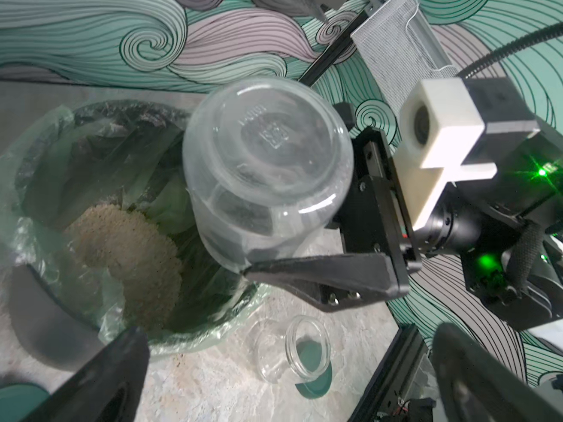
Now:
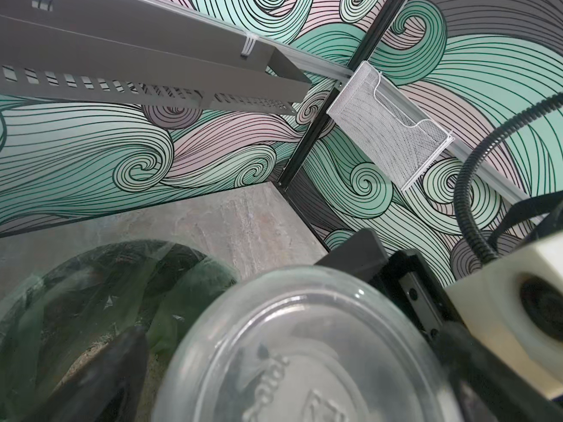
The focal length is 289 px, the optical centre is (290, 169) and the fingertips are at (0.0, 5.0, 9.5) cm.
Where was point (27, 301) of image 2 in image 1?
[59, 130]
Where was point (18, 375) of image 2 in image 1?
[48, 198]
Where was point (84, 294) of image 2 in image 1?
[108, 143]
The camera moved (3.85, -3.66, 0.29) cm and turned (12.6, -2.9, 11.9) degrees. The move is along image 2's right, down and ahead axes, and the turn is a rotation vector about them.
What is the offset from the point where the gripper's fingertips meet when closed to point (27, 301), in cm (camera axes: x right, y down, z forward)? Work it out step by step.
Same point in image 1: (59, 130)
Lens distortion: small, but non-square pixels can throw off triangulation
Estimated depth: about 20.7 cm
Right of the camera: about -18.9 cm
Down from the camera: about 8.9 cm
Offset = (right, down, depth) - fingertips = (-18.9, 8.9, 20.7) - (0.0, 5.0, 9.5) = (-18.9, 3.9, 11.2) cm
Would closing now pinch that exact spot? no
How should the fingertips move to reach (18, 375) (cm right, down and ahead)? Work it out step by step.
Same point in image 1: (48, 198)
Lens distortion: small, but non-square pixels can throw off triangulation
Estimated depth: about 20.9 cm
Right of the camera: about -19.7 cm
Down from the camera: about 14.0 cm
Offset = (right, down, depth) - fingertips = (-19.7, 14.0, 20.9) - (0.0, 5.0, 9.5) = (-19.7, 9.0, 11.4) cm
Would closing now pinch that exact spot? no
